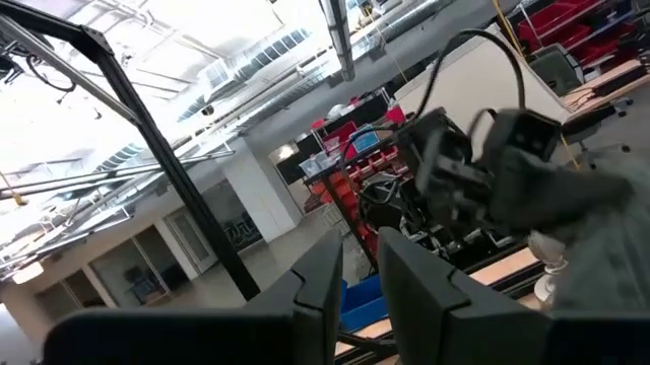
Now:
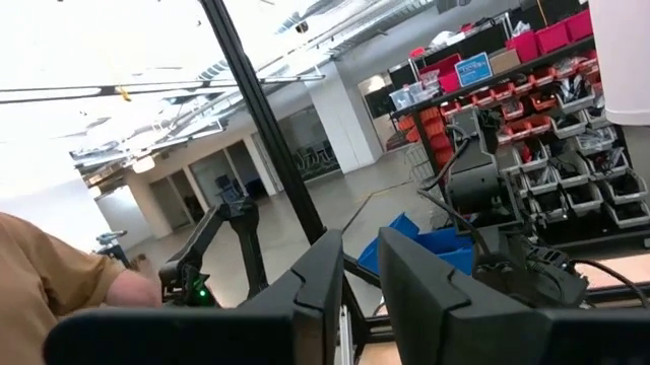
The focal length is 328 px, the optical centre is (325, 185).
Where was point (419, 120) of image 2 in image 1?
[329, 183]
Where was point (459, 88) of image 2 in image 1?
[356, 154]
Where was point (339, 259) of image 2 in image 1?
on the gripper
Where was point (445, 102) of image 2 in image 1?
[348, 166]
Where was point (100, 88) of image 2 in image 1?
out of view
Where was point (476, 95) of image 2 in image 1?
[371, 158]
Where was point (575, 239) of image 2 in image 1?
[472, 263]
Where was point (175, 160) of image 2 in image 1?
[70, 260]
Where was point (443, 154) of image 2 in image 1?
[354, 211]
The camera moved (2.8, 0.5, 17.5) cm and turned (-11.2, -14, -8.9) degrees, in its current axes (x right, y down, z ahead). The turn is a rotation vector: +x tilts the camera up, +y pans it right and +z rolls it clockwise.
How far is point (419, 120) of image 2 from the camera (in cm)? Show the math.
Same point in image 1: (329, 183)
Lens distortion: small
Without the rotation = (329, 183) rotated by (11.2, 14, 8.9) degrees = (417, 124)
Shift in y = 124 - 120 = 4 px, too small to triangulate
Depth by eye ≈ 266.7 cm
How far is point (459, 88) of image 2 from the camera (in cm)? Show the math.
Same point in image 1: (356, 154)
Lens distortion: small
Without the rotation = (356, 154) rotated by (11.2, 14, 8.9) degrees = (454, 96)
Shift in y = 96 - 88 = 8 px, too small to triangulate
Depth by eye ≈ 211.0 cm
